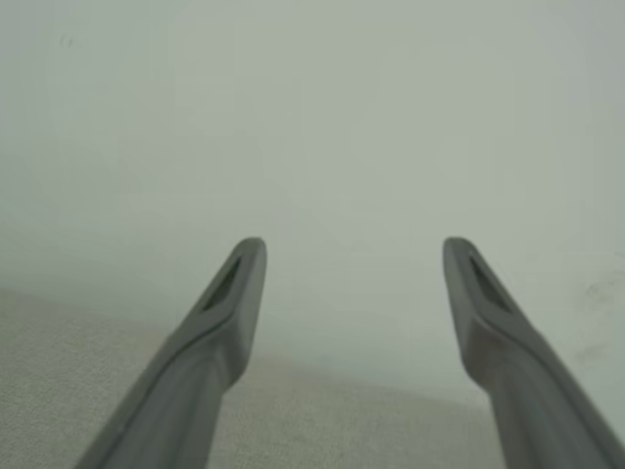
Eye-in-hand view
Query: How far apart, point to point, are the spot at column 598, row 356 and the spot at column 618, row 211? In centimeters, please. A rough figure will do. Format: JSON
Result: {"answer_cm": 20}
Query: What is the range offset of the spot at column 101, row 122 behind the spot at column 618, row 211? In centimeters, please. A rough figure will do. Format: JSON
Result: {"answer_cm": 8}
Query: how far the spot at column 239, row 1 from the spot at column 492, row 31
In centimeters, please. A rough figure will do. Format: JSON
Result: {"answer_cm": 30}
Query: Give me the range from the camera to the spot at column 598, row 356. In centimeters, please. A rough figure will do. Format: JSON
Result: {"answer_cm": 57}
